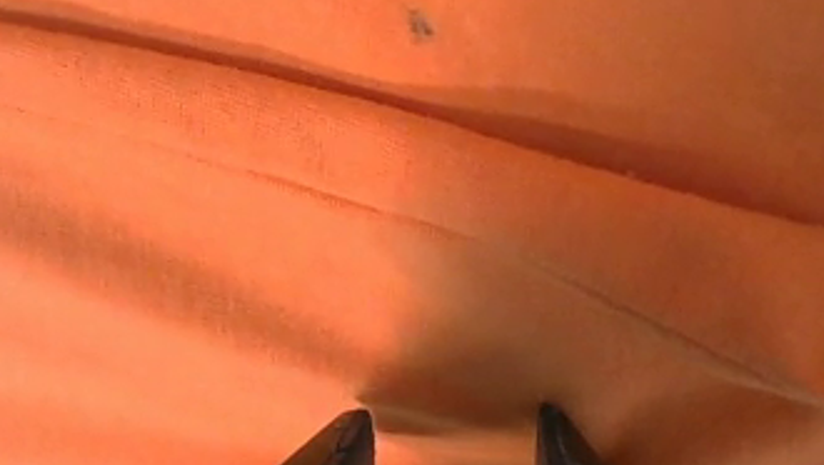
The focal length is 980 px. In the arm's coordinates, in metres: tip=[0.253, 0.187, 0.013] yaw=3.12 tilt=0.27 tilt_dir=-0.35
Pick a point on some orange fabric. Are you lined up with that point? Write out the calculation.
Orange fabric: pixel (752, 91)
Going straight down, the gripper lands at: (451, 434)
Gap right in the image ≈ 0.034 m
Gap up in the image ≈ 0.063 m
Image right, in the arm's axes = (cos(yaw), sin(yaw)) = (cos(3.12), sin(3.12)) = (-1.000, 0.022)
Image up, in the arm's axes = (-sin(yaw), cos(yaw)) = (-0.022, -1.000)
Move = gap right × image right + gap up × image up = 0.034 × (-1.000, 0.022) + 0.063 × (-0.022, -1.000) = (-0.035, -0.062) m
New position = tip + move = (0.253, 0.187) + (-0.035, -0.062) = (0.218, 0.125) m
Distance to move = √((-0.035)² + (-0.062)²) = 0.071 m
Lined up (within 0.02 m)? 0.071 ≥ 0.02, so no
